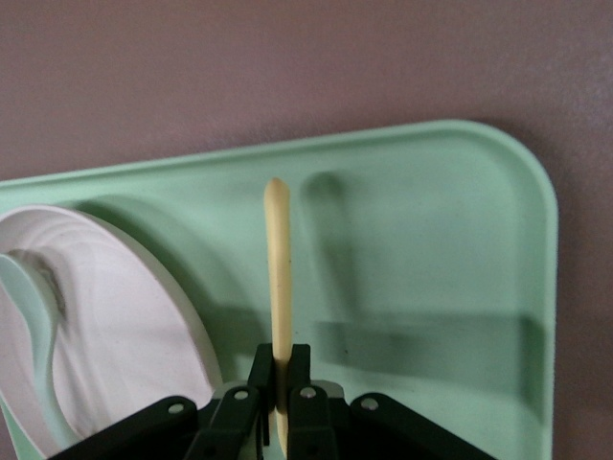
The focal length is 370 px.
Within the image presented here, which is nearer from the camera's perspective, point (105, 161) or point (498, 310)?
point (498, 310)

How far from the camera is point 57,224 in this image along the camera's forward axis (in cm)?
21.5

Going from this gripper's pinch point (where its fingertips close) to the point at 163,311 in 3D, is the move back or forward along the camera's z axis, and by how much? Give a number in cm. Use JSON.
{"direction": "forward", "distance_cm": 4.2}

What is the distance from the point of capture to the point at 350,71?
0.141 metres

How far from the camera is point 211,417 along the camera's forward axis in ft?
0.367

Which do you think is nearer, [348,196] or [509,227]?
[509,227]

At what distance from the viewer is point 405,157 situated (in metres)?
0.139

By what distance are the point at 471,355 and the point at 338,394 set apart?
0.059 m

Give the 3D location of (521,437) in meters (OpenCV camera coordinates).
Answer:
(0.084, 0.081, 0.145)

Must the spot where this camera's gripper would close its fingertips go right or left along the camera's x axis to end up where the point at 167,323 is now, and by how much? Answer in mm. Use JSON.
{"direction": "left", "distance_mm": 68}

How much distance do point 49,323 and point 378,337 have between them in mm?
205

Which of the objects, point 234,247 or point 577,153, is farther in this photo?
point 234,247

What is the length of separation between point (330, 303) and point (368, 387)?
0.140 ft

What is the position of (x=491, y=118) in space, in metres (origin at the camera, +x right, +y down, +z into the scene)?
(0.063, -0.039, 0.126)

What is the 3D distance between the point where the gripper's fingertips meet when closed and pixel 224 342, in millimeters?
48

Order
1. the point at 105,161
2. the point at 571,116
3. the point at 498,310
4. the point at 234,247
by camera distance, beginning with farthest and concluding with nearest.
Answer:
1. the point at 105,161
2. the point at 234,247
3. the point at 498,310
4. the point at 571,116

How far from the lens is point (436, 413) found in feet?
0.516

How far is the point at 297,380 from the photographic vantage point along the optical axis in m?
0.130

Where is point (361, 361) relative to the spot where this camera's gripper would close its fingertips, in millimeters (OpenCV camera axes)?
(35, -1, 3)

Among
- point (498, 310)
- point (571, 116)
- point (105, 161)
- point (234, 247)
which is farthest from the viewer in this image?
point (105, 161)

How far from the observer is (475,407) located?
0.150 metres

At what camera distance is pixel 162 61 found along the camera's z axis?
0.174m

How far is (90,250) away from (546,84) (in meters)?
0.237

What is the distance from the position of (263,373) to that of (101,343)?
155mm

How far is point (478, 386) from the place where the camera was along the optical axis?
0.148 meters

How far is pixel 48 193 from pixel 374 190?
0.202 m

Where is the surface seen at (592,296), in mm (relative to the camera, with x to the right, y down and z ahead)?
(98, 22, 126)
